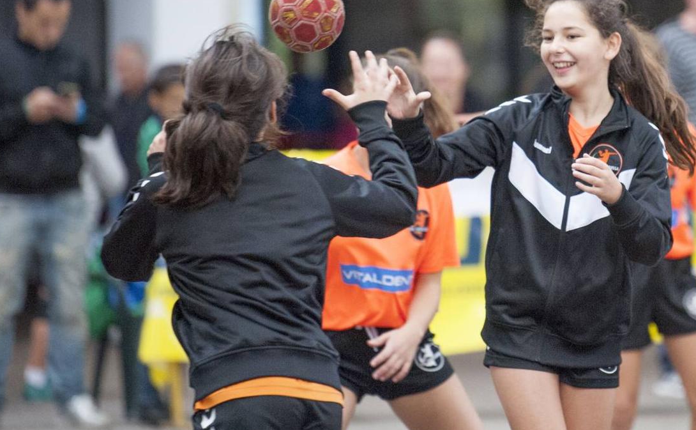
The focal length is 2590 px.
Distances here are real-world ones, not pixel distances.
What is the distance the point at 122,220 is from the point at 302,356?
731mm

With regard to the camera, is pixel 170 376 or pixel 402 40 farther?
pixel 402 40

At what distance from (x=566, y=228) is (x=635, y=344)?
3.15 meters

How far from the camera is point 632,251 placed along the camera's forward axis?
7.73 meters

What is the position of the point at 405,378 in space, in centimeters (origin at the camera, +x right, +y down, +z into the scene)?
(20, 58, 915)

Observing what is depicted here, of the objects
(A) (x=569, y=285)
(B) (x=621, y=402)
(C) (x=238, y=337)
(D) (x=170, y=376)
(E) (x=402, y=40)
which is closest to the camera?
(C) (x=238, y=337)

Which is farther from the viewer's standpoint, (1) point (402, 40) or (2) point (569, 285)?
(1) point (402, 40)

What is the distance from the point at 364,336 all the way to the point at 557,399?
1.13 meters

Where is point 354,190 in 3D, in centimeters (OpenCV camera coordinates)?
(2, -7, 708)

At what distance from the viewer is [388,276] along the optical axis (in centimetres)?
914

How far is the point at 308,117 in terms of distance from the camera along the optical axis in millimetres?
28076

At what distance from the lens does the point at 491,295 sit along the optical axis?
8296 mm

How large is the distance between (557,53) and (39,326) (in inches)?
339

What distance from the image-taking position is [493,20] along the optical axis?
93.7ft

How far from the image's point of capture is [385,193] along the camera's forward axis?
712 cm

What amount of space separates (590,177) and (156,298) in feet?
23.7

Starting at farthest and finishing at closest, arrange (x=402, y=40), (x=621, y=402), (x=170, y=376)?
(x=402, y=40), (x=170, y=376), (x=621, y=402)

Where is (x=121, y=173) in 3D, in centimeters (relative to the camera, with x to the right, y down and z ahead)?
(-141, -26, 1612)

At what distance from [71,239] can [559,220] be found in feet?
21.7

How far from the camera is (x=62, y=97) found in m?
13.8

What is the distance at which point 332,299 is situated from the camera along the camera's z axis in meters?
9.11

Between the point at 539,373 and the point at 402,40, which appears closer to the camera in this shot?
the point at 539,373

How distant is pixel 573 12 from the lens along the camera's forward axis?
8212 millimetres
